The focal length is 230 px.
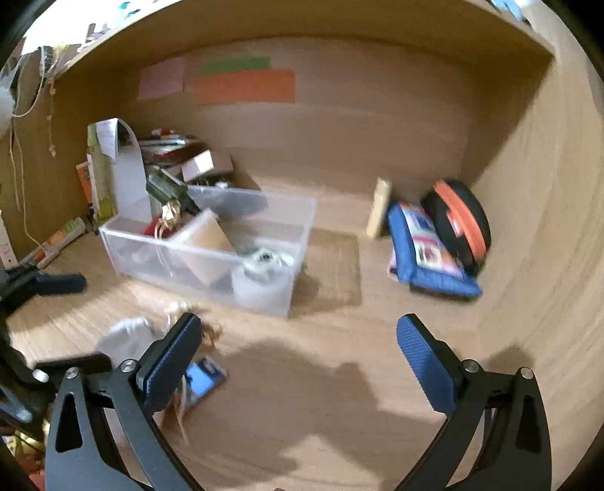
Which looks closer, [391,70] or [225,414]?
[225,414]

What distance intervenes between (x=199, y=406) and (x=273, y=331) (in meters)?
0.106

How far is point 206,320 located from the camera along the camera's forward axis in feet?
0.739

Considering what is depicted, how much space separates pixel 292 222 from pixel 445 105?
0.330m

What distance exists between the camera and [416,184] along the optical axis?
36.5cm

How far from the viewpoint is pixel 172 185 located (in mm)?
268

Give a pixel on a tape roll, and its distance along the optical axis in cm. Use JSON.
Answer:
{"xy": [259, 287], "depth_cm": 21.5}

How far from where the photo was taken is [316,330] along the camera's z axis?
0.747 feet

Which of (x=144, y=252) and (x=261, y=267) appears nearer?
(x=261, y=267)

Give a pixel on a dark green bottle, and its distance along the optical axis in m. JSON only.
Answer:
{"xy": [166, 189], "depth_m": 0.266}

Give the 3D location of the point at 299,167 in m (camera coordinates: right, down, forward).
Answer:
(0.003, -0.151, 0.403)

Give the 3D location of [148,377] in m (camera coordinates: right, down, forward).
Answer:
(-0.050, 0.042, 0.057)

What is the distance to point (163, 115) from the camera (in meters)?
0.387

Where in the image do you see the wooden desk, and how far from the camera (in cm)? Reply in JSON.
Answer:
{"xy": [340, 397], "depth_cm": 16.8}

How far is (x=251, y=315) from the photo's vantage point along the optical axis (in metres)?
0.238

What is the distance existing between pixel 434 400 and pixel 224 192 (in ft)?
1.139

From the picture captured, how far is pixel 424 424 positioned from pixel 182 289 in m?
0.286

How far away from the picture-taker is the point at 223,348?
0.199m

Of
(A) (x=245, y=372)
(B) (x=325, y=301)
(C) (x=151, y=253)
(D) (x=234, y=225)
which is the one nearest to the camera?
(A) (x=245, y=372)

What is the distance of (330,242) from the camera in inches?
14.59
